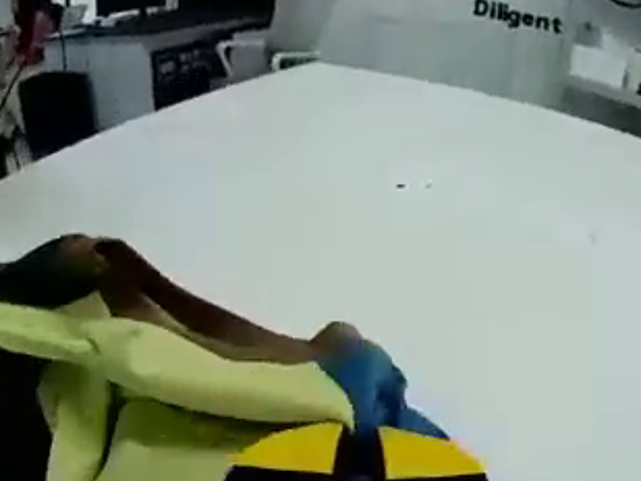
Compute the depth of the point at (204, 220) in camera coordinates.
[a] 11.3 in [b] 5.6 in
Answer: a
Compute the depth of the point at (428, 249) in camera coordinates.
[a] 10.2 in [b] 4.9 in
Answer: a
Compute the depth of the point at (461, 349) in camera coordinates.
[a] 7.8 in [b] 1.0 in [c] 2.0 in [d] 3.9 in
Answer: a
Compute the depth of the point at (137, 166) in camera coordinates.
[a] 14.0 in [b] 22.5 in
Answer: a
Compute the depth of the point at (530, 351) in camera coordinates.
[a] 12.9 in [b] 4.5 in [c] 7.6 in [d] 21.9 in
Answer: c
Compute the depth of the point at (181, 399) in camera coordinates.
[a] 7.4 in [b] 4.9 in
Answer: b
